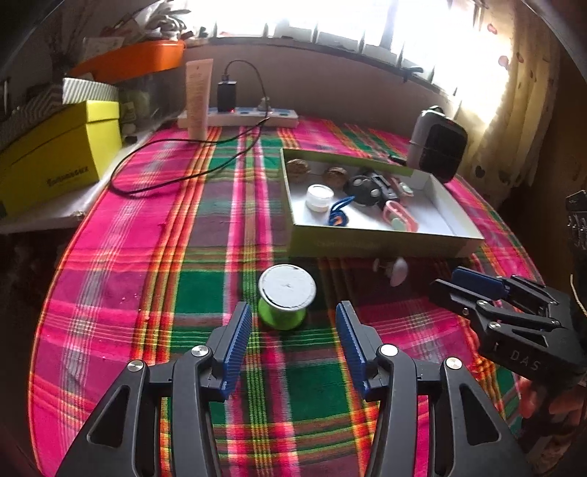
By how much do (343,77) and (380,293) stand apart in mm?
623

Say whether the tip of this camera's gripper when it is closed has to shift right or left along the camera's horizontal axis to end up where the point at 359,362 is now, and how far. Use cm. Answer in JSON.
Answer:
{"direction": "right", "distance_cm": 2.5}

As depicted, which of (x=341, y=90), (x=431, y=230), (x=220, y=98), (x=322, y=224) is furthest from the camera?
(x=341, y=90)

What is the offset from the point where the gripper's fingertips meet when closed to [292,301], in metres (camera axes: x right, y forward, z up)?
(-0.001, -0.003, 0.005)

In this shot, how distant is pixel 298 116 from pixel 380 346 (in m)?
0.578

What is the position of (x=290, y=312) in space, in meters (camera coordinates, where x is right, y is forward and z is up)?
(-0.002, 0.125, -0.036)

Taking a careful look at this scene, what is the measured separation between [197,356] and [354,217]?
8.28 inches

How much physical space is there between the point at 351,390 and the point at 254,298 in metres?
0.094

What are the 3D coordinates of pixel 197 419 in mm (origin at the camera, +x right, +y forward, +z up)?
(-26, 45, -46)

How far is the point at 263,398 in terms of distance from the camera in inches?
4.45

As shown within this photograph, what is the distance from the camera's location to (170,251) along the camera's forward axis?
17.4 centimetres

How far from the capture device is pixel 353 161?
277 millimetres

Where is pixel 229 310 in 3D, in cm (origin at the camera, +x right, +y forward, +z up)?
(-4.5, 15.0, -4.3)

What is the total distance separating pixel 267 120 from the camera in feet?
1.330

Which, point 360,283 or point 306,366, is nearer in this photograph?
point 306,366

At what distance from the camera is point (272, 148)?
334 mm

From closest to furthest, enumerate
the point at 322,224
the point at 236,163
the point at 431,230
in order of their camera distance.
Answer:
the point at 322,224
the point at 431,230
the point at 236,163

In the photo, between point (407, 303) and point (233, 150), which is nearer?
point (407, 303)

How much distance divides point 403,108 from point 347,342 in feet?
2.519

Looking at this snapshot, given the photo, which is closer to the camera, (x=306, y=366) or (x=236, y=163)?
(x=306, y=366)

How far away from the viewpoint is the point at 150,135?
0.354 m

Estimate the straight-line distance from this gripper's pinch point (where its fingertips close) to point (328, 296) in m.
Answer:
0.048

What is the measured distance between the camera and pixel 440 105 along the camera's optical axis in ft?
1.824

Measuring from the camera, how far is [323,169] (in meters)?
0.282

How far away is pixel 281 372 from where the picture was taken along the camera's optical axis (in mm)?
126

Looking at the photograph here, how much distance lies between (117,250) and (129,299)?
0.059 metres

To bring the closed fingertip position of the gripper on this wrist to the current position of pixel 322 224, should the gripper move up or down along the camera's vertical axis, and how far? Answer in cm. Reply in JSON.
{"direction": "up", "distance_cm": 6.0}
